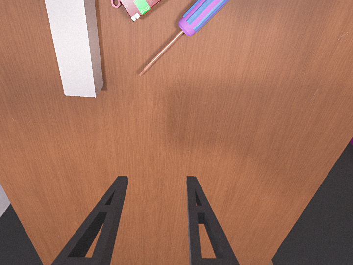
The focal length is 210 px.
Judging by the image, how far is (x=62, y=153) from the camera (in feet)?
1.190

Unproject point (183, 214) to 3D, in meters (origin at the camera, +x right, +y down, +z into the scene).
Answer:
(0.016, 0.178, 0.468)

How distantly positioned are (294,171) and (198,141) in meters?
0.202

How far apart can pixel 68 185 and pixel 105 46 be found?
274 millimetres

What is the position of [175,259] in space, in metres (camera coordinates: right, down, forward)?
(-0.003, 0.342, 0.578)

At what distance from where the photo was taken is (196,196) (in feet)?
0.317

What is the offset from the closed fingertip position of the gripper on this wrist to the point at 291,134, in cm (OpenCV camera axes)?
(20.2, -2.0, 25.0)

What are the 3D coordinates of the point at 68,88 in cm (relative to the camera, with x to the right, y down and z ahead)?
(-13.0, -5.4, 26.0)

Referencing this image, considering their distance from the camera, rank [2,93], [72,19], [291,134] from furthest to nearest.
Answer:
[291,134] > [2,93] > [72,19]

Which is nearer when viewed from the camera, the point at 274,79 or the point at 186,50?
the point at 186,50

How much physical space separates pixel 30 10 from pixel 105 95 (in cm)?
12.5

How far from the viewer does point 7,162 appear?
14.54 inches

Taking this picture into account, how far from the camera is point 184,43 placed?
271mm

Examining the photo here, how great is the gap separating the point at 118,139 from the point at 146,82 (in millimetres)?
110

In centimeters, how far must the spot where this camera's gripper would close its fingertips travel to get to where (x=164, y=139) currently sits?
24.7

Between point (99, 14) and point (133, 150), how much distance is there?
8.09 inches

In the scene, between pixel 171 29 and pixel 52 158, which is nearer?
pixel 171 29

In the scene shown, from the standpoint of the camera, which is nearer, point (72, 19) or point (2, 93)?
point (72, 19)

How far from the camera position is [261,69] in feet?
0.962

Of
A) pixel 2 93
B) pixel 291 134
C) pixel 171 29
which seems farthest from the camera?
pixel 291 134

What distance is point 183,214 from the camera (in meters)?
0.468

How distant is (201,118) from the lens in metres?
0.333

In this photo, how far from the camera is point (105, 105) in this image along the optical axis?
316 mm

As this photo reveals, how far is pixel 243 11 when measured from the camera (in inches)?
9.98

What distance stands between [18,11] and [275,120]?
14.60 inches

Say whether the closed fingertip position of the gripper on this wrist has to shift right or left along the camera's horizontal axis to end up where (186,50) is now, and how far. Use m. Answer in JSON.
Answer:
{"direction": "right", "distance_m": 0.022}
